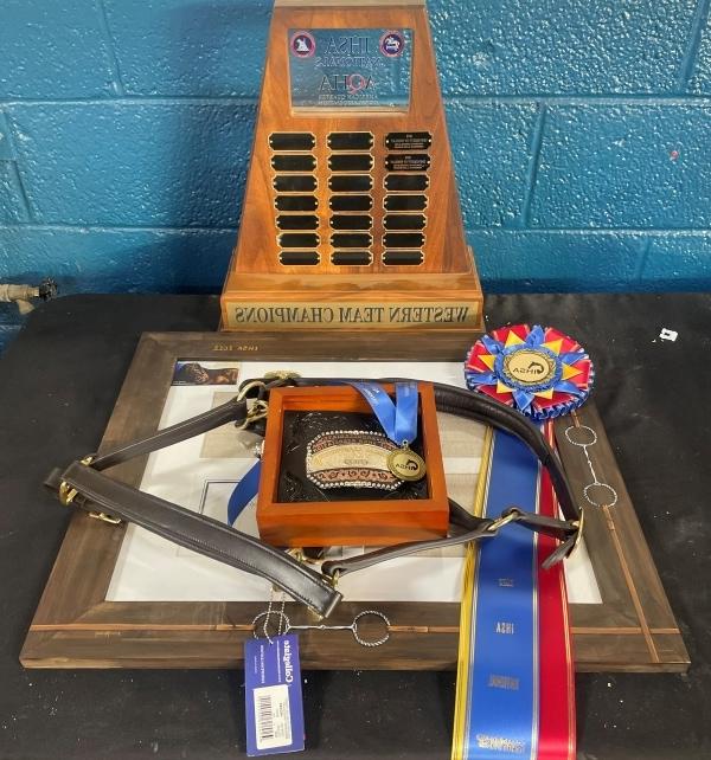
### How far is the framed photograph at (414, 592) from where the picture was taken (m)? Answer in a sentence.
From the viewpoint of this photo, the framed photograph at (414, 592) is 1.089 m away.

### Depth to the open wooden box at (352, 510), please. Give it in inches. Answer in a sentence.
Relative to the camera, the open wooden box at (352, 510) sits at a depth of 42.5 in.

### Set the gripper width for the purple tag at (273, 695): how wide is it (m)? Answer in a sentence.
To fit around the purple tag at (273, 695), the fingers should spread 0.053 m.

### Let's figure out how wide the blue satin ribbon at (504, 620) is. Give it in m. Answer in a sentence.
The estimated width of the blue satin ribbon at (504, 620) is 0.064 m.

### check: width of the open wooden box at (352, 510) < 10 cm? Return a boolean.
False

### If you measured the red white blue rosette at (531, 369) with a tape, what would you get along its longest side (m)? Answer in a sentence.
The object referred to as the red white blue rosette at (531, 369) is roughly 0.159 m long.

